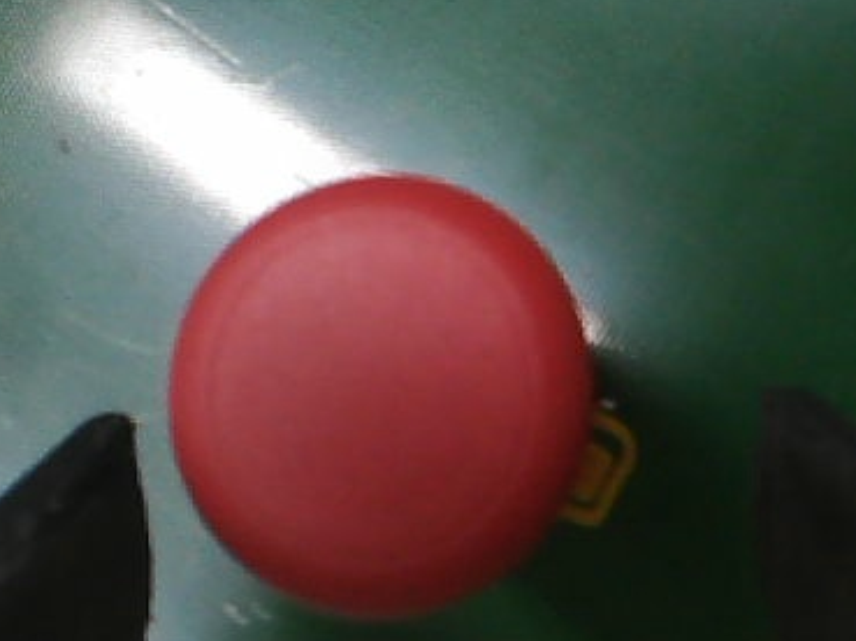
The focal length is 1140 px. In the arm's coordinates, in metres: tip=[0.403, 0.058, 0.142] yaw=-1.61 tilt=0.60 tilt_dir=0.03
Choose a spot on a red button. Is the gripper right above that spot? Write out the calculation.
Red button: at (381, 368)
Going straight down, the gripper lands at: (467, 493)
Gap right in the image ≈ -0.006 m
Gap up in the image ≈ 0.012 m
Image right, in the arm's axes = (cos(yaw), sin(yaw)) = (cos(-1.61), sin(-1.61)) = (-0.039, -0.999)
Image up, in the arm's axes = (-sin(yaw), cos(yaw)) = (0.999, -0.039)
Move = gap right * image right + gap up * image up = -0.006 * (-0.039, -0.999) + 0.012 * (0.999, -0.039) = (0.012, 0.006) m
New position = tip + move = (0.403, 0.058) + (0.012, 0.006) = (0.415, 0.064) m
Length of the move = sqrt(0.012^2 + 0.006^2) = 0.013 m
Lined up (within 0.02 m)? 0.013 < 0.02, so yes
